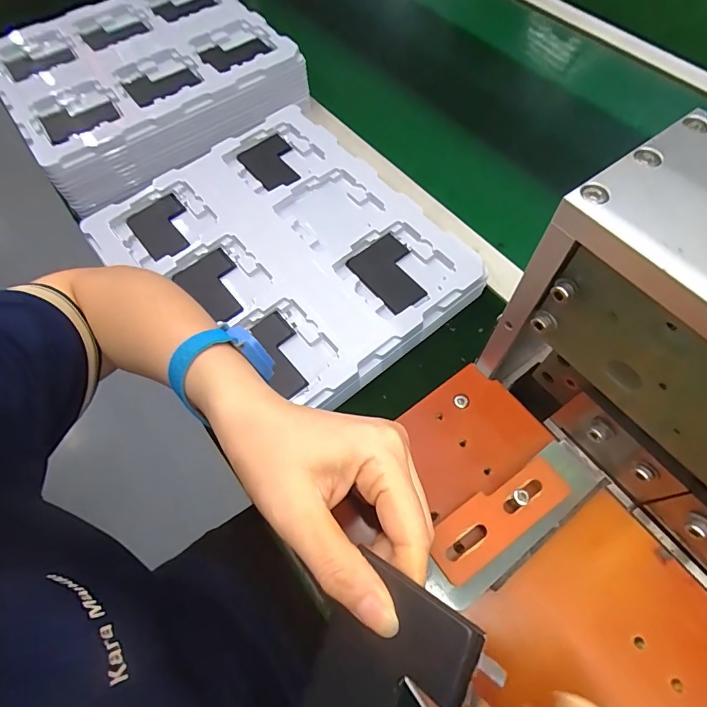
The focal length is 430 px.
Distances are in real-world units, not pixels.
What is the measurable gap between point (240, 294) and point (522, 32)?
3.242 feet

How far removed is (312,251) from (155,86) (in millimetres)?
290

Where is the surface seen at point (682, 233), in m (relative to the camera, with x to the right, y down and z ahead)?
(0.109, -0.040, 0.141)

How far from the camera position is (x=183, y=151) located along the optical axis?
18.51 inches

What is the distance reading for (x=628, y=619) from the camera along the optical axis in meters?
0.21

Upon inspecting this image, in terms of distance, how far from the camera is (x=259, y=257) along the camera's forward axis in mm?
408

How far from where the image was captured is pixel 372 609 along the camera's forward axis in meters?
0.16

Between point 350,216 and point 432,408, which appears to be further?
point 350,216

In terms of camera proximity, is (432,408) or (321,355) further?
(321,355)

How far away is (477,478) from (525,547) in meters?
0.04

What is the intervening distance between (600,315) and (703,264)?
3.9 cm

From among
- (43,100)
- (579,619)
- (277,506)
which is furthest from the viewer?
(43,100)

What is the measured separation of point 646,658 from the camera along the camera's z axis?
198 millimetres

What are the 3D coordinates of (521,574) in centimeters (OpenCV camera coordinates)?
(8.8, 11.5, 22.1)

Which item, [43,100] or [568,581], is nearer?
[568,581]

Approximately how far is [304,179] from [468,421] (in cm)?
32.0

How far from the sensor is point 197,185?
461mm

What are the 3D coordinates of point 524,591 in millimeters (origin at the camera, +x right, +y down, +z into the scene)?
(88, 122, 218)

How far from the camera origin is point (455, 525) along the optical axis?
0.712 feet

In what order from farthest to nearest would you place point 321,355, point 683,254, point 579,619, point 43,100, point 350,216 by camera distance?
point 43,100
point 350,216
point 321,355
point 579,619
point 683,254

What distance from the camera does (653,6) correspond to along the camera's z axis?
74.0 centimetres

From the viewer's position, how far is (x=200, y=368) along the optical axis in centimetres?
23.0

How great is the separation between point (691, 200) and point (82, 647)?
1.033 ft
